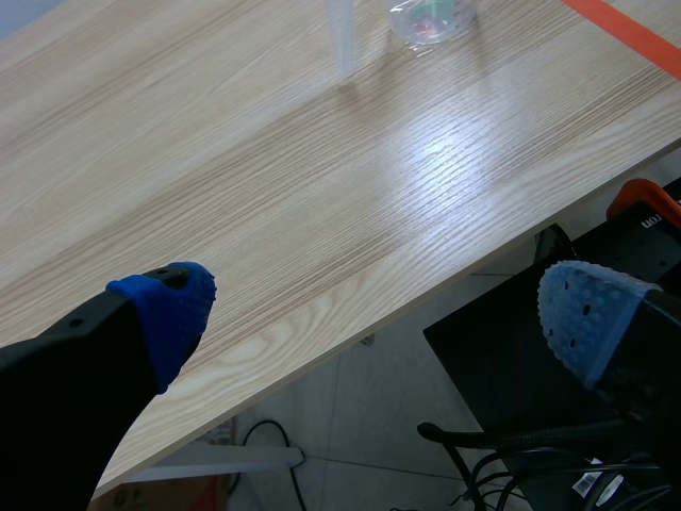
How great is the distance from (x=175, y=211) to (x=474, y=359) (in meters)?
0.35

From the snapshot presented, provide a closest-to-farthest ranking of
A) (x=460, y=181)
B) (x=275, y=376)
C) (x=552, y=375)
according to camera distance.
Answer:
(x=275, y=376) < (x=460, y=181) < (x=552, y=375)

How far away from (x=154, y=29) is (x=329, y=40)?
22.3 cm

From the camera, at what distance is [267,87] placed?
378 millimetres

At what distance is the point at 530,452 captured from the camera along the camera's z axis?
1.335ft

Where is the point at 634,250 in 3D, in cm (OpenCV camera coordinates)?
(31.8, -1.4, 45.3)

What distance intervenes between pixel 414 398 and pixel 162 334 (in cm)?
90.0

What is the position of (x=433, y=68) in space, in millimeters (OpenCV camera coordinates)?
(73, -158, 337)

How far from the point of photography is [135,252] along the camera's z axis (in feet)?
1.12

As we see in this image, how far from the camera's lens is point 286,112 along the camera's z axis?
36.0 cm

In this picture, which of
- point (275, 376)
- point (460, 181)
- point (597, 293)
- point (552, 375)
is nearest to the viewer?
point (597, 293)

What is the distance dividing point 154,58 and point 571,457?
57.9cm

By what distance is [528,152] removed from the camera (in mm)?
287

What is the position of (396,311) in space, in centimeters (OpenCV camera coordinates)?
(3.4, 3.1, 26.9)

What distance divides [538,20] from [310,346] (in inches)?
12.14

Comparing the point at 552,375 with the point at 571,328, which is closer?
the point at 571,328

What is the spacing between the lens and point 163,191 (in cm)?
36.1

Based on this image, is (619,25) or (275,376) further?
(619,25)

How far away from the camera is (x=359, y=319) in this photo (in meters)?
0.27

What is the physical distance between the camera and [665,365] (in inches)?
2.92

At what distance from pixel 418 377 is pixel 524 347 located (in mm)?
509

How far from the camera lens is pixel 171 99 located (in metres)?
0.41
